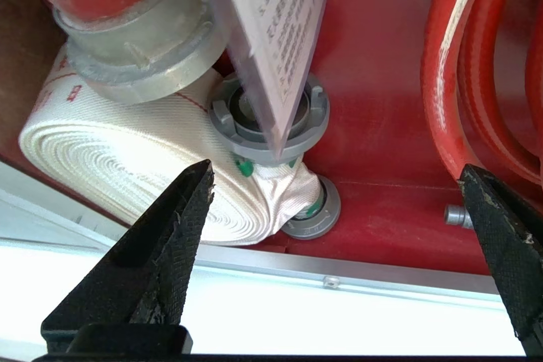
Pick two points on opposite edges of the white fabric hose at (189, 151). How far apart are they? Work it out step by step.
Real size ≈ 31.6 cm
Endpoints: (32, 112), (319, 183)
Apparent size = √((319 − 32)² + (183 − 112)²) = 296 px
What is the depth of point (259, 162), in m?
0.297
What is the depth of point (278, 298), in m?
0.421
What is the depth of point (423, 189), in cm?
52.5
